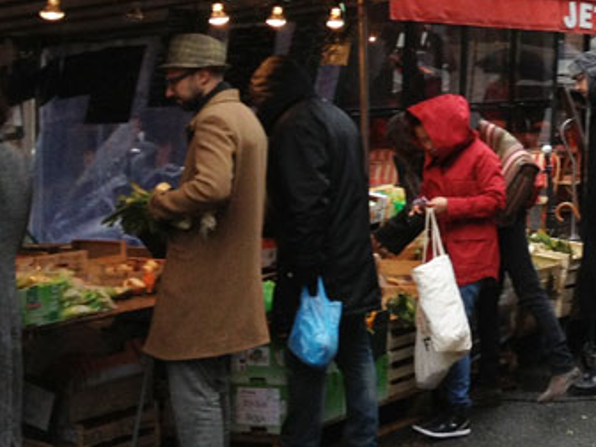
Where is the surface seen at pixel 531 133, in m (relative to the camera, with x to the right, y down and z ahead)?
(2.65, -1.02, 15.82)

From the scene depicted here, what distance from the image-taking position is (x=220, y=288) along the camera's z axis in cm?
590

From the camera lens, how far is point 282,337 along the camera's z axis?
6.70 meters

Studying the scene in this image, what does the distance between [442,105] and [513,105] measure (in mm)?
7960

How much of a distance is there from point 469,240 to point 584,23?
14.6 feet

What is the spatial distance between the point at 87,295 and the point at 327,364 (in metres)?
1.14

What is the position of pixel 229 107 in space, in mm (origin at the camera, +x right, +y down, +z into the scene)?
(-290, -493, 5950)

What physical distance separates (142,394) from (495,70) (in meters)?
9.32

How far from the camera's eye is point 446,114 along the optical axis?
763 cm

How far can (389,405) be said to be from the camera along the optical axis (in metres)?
8.02

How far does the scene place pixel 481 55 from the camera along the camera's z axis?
14.8 meters

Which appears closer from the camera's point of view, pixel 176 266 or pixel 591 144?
pixel 176 266

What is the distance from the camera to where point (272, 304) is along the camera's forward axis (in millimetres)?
6709

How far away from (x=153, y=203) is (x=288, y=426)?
58.6 inches

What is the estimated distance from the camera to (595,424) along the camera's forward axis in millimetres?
7614

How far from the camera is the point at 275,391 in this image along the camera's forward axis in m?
6.90

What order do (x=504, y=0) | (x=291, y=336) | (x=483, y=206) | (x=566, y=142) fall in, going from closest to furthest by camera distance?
1. (x=291, y=336)
2. (x=483, y=206)
3. (x=504, y=0)
4. (x=566, y=142)

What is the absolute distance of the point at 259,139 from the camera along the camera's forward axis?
601 centimetres

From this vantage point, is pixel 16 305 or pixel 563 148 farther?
pixel 563 148

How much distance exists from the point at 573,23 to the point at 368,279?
17.5 ft

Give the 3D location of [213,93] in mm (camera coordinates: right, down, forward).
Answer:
(-361, -559, 6013)

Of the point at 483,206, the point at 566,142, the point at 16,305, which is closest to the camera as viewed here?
the point at 16,305

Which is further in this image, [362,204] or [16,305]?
[362,204]
